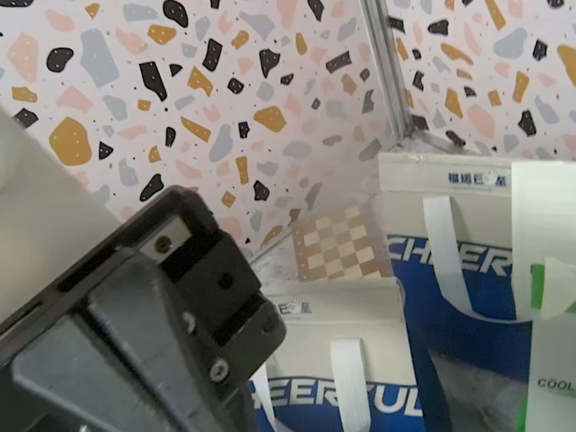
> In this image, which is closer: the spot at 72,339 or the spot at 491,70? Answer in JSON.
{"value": "spot at 72,339"}
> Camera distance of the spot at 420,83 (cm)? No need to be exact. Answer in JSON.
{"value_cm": 87}
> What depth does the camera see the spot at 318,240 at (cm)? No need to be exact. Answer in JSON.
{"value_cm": 77}
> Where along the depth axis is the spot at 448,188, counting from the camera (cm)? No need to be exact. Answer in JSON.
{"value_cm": 43}
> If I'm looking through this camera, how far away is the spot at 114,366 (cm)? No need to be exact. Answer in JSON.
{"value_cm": 12}
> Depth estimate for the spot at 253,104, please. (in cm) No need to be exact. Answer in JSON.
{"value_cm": 82}
